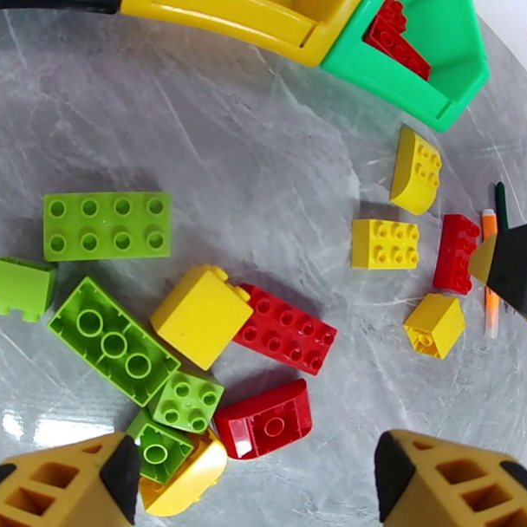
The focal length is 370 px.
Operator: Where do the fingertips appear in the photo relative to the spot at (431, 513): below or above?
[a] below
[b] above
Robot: b
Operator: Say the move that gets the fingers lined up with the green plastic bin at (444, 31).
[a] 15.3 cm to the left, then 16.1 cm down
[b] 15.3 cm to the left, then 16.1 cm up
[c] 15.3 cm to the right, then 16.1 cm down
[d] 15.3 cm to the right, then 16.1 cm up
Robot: d
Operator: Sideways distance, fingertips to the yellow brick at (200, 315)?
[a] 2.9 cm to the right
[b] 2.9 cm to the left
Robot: b
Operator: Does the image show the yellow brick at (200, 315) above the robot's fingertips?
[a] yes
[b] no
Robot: a
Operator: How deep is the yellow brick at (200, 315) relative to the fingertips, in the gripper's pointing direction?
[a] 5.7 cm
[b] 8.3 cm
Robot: b
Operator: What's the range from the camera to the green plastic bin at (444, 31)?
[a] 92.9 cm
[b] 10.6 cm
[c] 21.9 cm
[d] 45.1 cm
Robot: c
